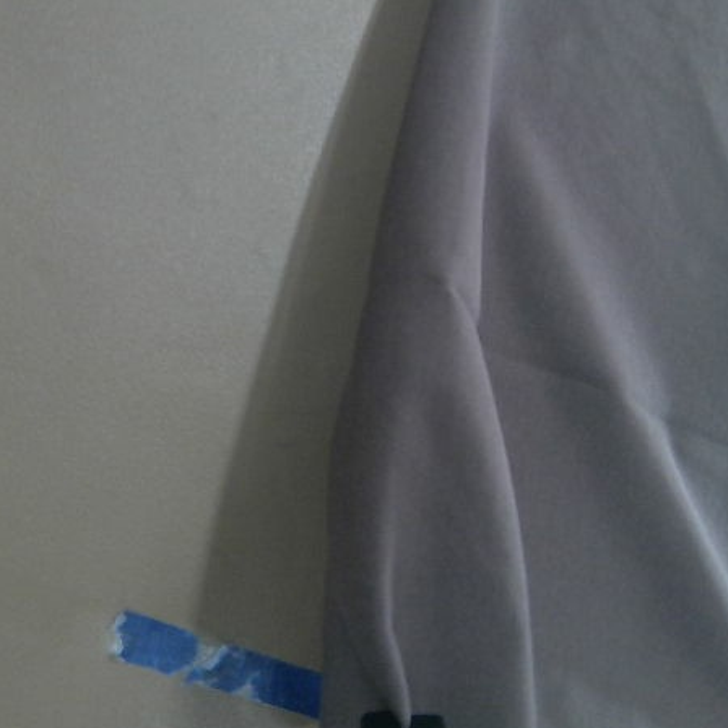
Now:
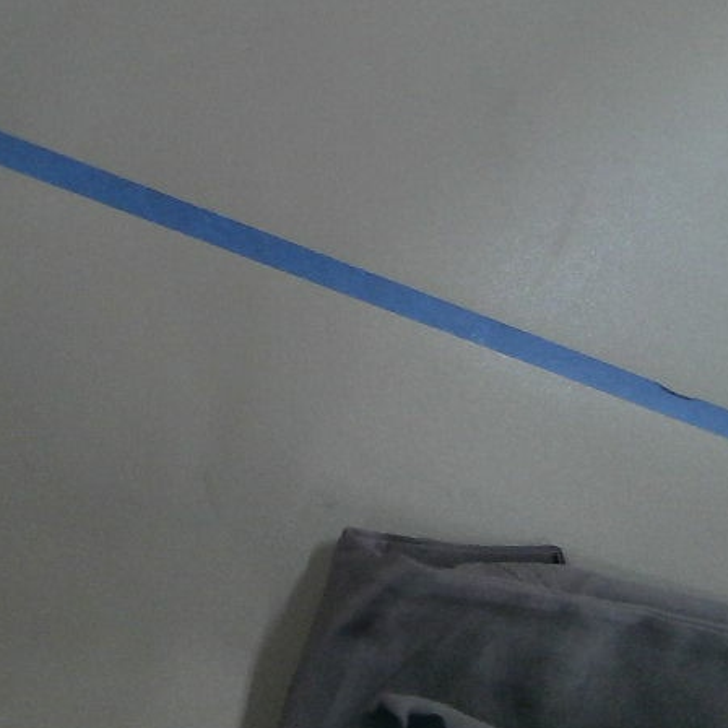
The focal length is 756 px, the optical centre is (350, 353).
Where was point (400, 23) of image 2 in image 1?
out of view
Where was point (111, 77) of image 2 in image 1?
out of view
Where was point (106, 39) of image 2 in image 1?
out of view
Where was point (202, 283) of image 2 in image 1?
out of view
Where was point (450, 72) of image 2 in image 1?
out of view
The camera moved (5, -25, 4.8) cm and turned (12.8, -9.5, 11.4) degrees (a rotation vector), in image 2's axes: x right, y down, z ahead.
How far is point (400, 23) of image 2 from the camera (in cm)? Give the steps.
Match in image 1: out of view, so can't triangulate
Depth by eye: about 27.0 cm
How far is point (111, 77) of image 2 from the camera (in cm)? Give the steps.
Match in image 1: out of view, so can't triangulate
Depth by eye: about 23.4 cm
